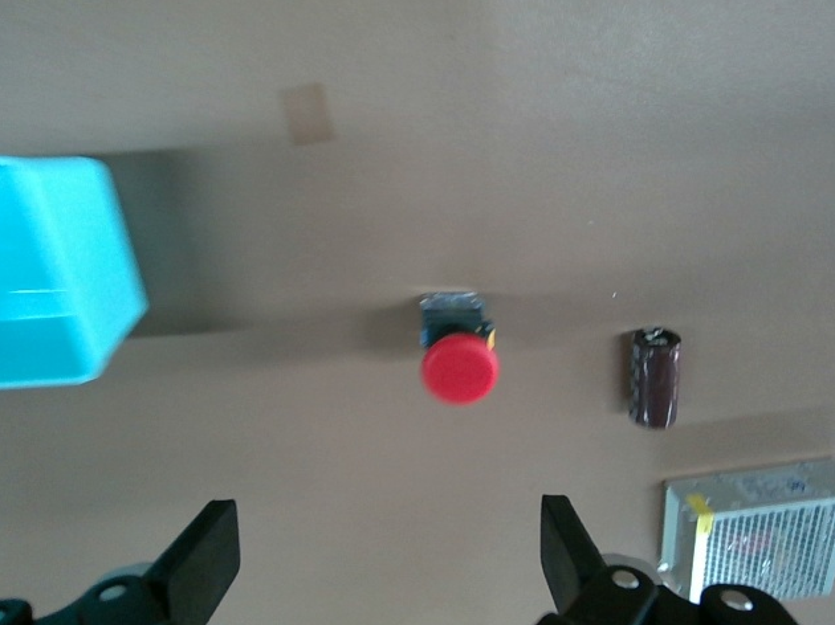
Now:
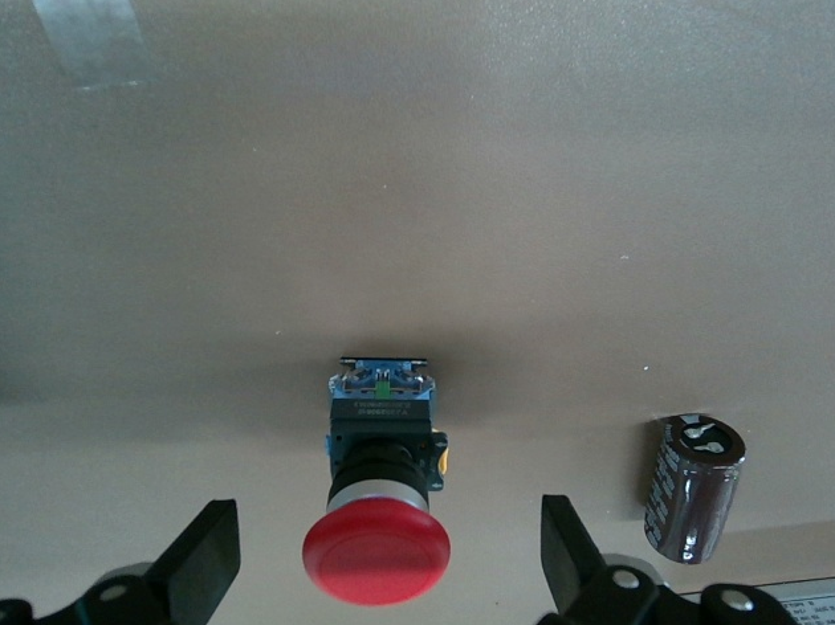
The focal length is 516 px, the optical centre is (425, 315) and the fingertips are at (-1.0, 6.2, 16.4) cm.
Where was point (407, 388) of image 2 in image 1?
[468, 304]
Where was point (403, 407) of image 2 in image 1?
[466, 312]
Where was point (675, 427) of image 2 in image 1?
[638, 333]
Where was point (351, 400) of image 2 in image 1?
[435, 310]
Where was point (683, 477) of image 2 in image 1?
[643, 361]
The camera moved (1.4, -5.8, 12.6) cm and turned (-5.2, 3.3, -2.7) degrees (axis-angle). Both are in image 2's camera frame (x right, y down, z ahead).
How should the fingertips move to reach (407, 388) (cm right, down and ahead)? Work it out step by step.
Match in image 1: (468, 304)
Lens distortion: small
Corrected for the turn = (468, 304) rotated by (5.2, -3.3, 2.7) degrees = (440, 258)
Parallax in y = 258 - 388 = -130 px
Pixels from centre = 258 - 315 = -57 px
Depth = (focal length * move down - pixels from centre * move ahead) / parallax = (516 * (-5.8) - (-57) * 12.6) / (-130) = (-2992.8 - (-718.2)) / (-130) = -2274.6 / (-130) = 17.5 cm
Right of the camera = (x - centre x) * depth / focal length = (407 - 425) * 17.5 / 516 = -0.6 cm
Down from the camera = (y - centre y) * depth / focal length = (388 - 315) * 17.5 / 516 = 2.5 cm
From the fingertips = (right, down, depth) - fingertips = (-0.6, 2.5, 17.5) - (-1.0, 6.2, 16.4) = (0.4, -3.7, 1.1) cm
Between the fingers? no
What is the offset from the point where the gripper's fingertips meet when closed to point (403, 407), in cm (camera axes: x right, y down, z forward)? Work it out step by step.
Match in image 1: (466, 312)
Lens distortion: small
Corrected for the turn = (466, 312) rotated by (5.2, -3.3, 2.7) degrees = (438, 266)
Parallax in y = 266 - 407 = -141 px
Pixels from centre = 266 - 315 = -49 px
Depth = (focal length * move down - pixels from centre * move ahead) / parallax = (516 * (-5.8) - (-49) * 12.6) / (-141) = (-2992.8 - (-617.4)) / (-141) = -2375.4 / (-141) = 16.8 cm
Right of the camera = (x - centre x) * depth / focal length = (403 - 425) * 16.8 / 516 = -0.7 cm
Down from the camera = (y - centre y) * depth / focal length = (407 - 315) * 16.8 / 516 = 3.0 cm
From the fingertips = (right, down, depth) - fingertips = (-0.7, 3.0, 16.8) - (-1.0, 6.2, 16.4) = (0.3, -3.2, 0.4) cm
Between the fingers? no
